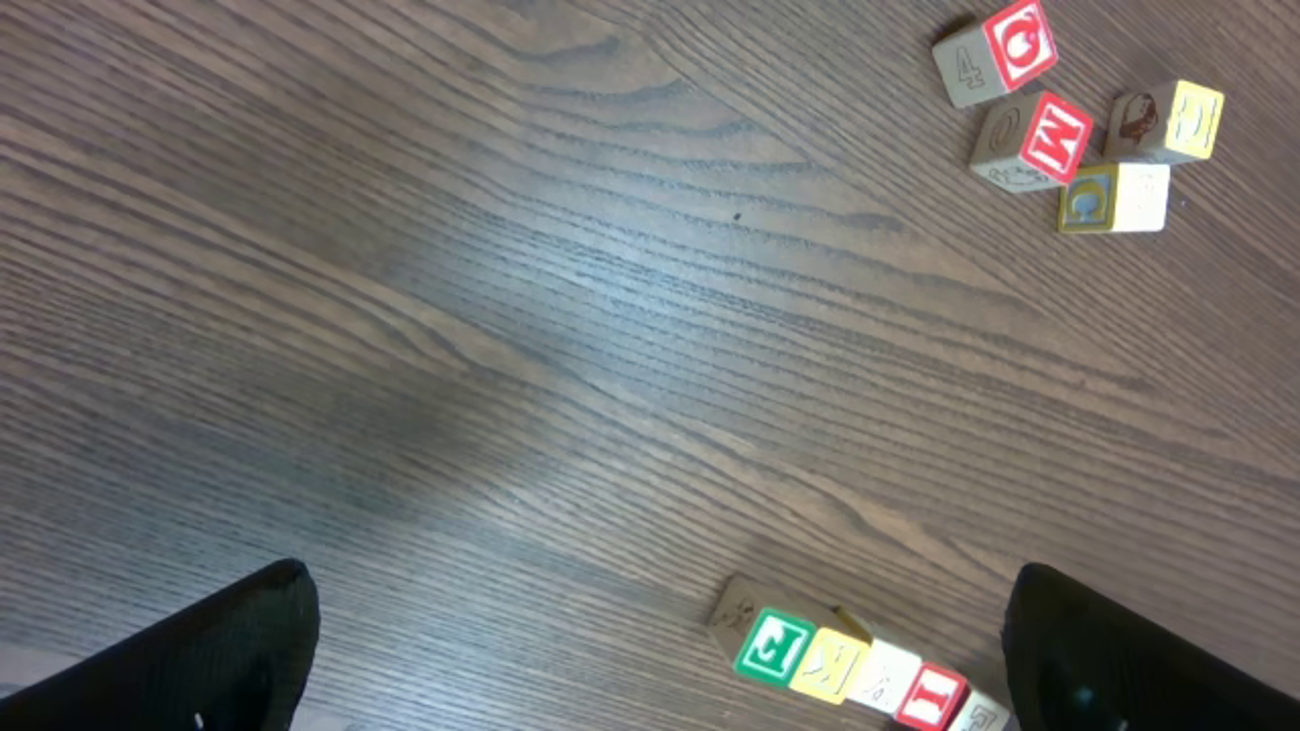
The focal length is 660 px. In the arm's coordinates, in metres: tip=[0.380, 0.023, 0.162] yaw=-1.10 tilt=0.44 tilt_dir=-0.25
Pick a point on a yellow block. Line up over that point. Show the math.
Yellow block: pixel (837, 652)
Going straight down, the gripper lands at: (519, 399)
Offset right in the picture ~ 0.129 m
Offset up in the picture ~ -0.110 m
Picture right, in the arm's axes = (cos(yaw), sin(yaw)) = (cos(-1.10), sin(-1.10)) = (0.454, -0.891)
Picture up, in the arm's axes = (-sin(yaw), cos(yaw)) = (0.891, 0.454)
Move = offset right * picture right + offset up * picture up = 0.129 * (0.454, -0.891) + (-0.110) * (0.891, 0.454) = (-0.039, -0.165) m
Target = tip + move = (0.380, 0.023) + (-0.039, -0.165) = (0.341, -0.142) m
Length of the move = sqrt((-0.039)**2 + (-0.165)**2) = 0.170 m
Lined up to begin with (within 0.02 m)? 0.170 >= 0.02, so no
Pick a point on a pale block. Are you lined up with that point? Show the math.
Pale block: pixel (1118, 193)
Going straight down, the gripper lands at: (519, 399)
Offset right in the picture ~ 0.260 m
Offset up in the picture ~ 0.087 m
Picture right, in the arm's axes = (cos(yaw), sin(yaw)) = (cos(-1.10), sin(-1.10)) = (0.454, -0.891)
Picture up, in the arm's axes = (-sin(yaw), cos(yaw)) = (0.891, 0.454)
Move = offset right * picture right + offset up * picture up = 0.260 * (0.454, -0.891) + 0.087 * (0.891, 0.454) = (0.196, -0.192) m
Target = tip + move = (0.380, 0.023) + (0.196, -0.192) = (0.576, -0.169) m
Length of the move = sqrt(0.196**2 + (-0.192)**2) = 0.274 m
Lined up (within 0.02 m)? 0.274 >= 0.02, so no
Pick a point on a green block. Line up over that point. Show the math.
Green block: pixel (778, 640)
Going straight down, the gripper lands at: (519, 399)
Offset right in the picture ~ 0.100 m
Offset up in the picture ~ -0.100 m
Picture right, in the arm's axes = (cos(yaw), sin(yaw)) = (cos(-1.10), sin(-1.10)) = (0.454, -0.891)
Picture up, in the arm's axes = (-sin(yaw), cos(yaw)) = (0.891, 0.454)
Move = offset right * picture right + offset up * picture up = 0.100 * (0.454, -0.891) + (-0.100) * (0.891, 0.454) = (-0.044, -0.135) m
Target = tip + move = (0.380, 0.023) + (-0.044, -0.135) = (0.336, -0.112) m
Length of the move = sqrt((-0.044)**2 + (-0.135)**2) = 0.142 m
Lined up to begin with (within 0.02 m)? 0.142 >= 0.02, so no
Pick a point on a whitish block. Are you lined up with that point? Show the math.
Whitish block: pixel (1166, 118)
Going straight down, the gripper lands at: (519, 399)
Offset right in the picture ~ 0.286 m
Offset up in the picture ~ 0.121 m
Picture right, in the arm's axes = (cos(yaw), sin(yaw)) = (cos(-1.10), sin(-1.10)) = (0.454, -0.891)
Picture up, in the arm's axes = (-sin(yaw), cos(yaw)) = (0.891, 0.454)
Move = offset right * picture right + offset up * picture up = 0.286 * (0.454, -0.891) + 0.121 * (0.891, 0.454) = (0.238, -0.200) m
Target = tip + move = (0.380, 0.023) + (0.238, -0.200) = (0.618, -0.177) m
Length of the move = sqrt(0.238**2 + (-0.200)**2) = 0.311 m
Lined up (within 0.02 m)? 0.311 >= 0.02, so no
